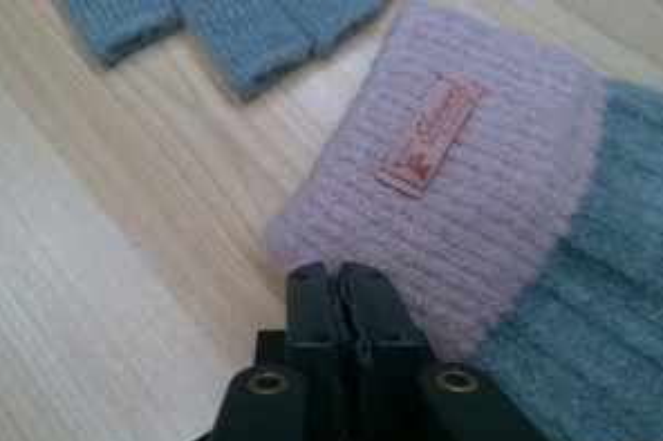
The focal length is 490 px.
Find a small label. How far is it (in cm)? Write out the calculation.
Location: (428, 135)
Edges: (408, 121), (449, 145)
Size in the image = sqrt((449 - 408)**2 + (145 - 121)**2) = 48 px
True size ~ 1.2 cm
Distance from the camera = focal length * true size / size in the image = 490 * 1.2 / 48 = 12.2 cm
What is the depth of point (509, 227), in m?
0.12
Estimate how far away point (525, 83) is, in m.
0.13
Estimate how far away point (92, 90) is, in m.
0.14
